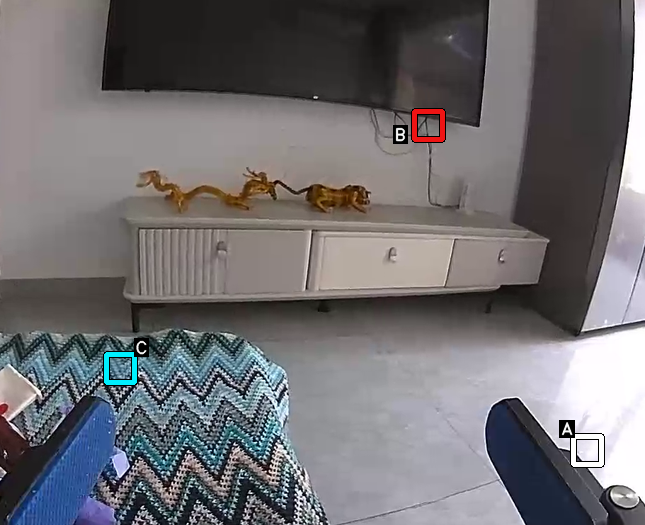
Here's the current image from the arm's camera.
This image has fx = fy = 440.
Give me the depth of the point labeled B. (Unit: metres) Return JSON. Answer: {"estimate_m": 1.83}
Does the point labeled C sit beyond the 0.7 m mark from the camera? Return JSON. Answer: {"estimate": false}
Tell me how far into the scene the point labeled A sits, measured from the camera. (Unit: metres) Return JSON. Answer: {"estimate_m": 1.03}
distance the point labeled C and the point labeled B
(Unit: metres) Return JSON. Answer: {"estimate_m": 1.71}
